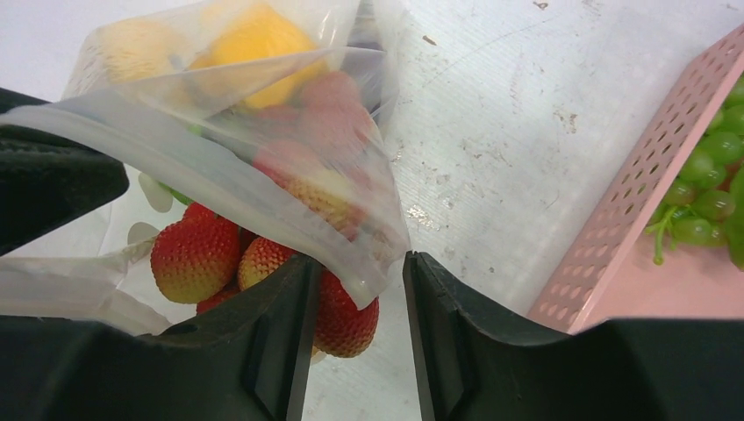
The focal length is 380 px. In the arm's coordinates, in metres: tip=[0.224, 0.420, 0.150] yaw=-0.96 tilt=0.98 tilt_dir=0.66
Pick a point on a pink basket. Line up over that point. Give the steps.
Pink basket: pixel (675, 282)
Going straight down, the gripper lands at: (361, 256)
Offset right in the picture ≈ 0.214 m
Offset up in the picture ≈ -0.020 m
Picture right, in the arm's axes = (cos(yaw), sin(yaw)) = (cos(-0.96), sin(-0.96)) = (0.574, -0.819)
Picture up, in the arm's axes = (-sin(yaw), cos(yaw)) = (0.819, 0.574)
Move = offset right × picture right + offset up × picture up = 0.214 × (0.574, -0.819) + (-0.020) × (0.819, 0.574) = (0.106, -0.187) m
New position = tip + move = (0.224, 0.420) + (0.106, -0.187) = (0.330, 0.233) m
Distance to move = √(0.106² + (-0.187)²) = 0.215 m
Lined up already (within 0.02 m)? 0.215 ≥ 0.02, so no
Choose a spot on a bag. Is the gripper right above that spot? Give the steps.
Bag: pixel (288, 173)
Going straight down, the gripper lands at: (361, 256)
Offset right in the picture ≈ -0.029 m
Offset up in the picture ≈ 0.033 m
Picture right, in the arm's axes = (cos(yaw), sin(yaw)) = (cos(-0.96), sin(-0.96)) = (0.574, -0.819)
Picture up, in the arm's axes = (-sin(yaw), cos(yaw)) = (0.819, 0.574)
Move = offset right × picture right + offset up × picture up = -0.029 × (0.574, -0.819) + 0.033 × (0.819, 0.574) = (0.010, 0.043) m
New position = tip + move = (0.224, 0.420) + (0.010, 0.043) = (0.234, 0.463) m
Distance to move = √(0.010² + 0.043²) = 0.044 m
Lined up (within 0.02 m)? 0.044 ≥ 0.02, so no
